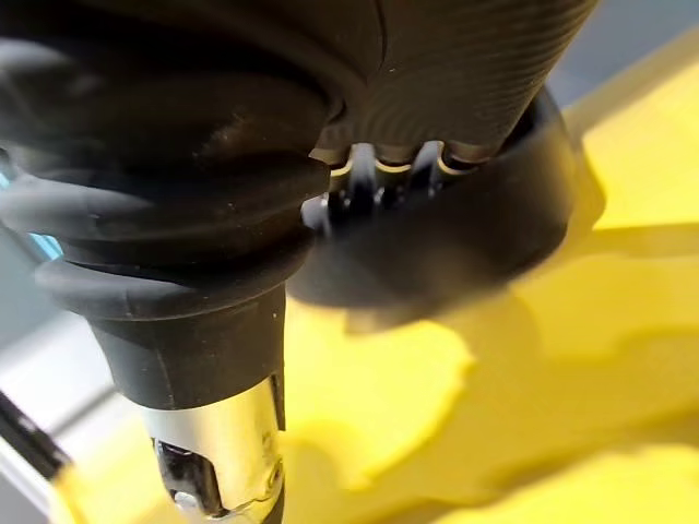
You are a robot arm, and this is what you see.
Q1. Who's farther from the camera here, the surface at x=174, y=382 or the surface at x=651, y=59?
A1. surface at x=651, y=59

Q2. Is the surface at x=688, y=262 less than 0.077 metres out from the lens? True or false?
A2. False

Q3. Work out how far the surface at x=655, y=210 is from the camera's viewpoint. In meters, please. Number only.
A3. 0.141

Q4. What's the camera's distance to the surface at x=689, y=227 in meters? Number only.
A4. 0.130

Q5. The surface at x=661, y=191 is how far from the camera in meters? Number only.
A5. 0.141

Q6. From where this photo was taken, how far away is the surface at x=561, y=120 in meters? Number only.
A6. 0.141

